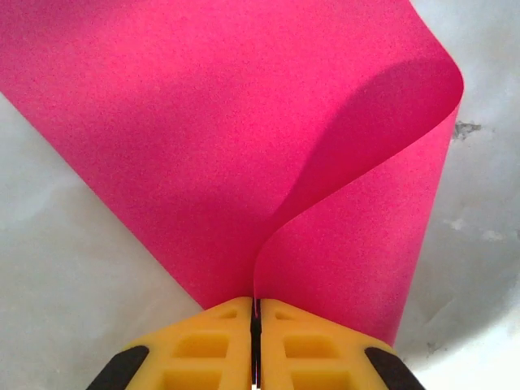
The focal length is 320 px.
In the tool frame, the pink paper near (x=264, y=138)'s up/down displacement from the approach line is 4.9 centimeters up.
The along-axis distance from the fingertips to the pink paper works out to 1.3 centimeters.
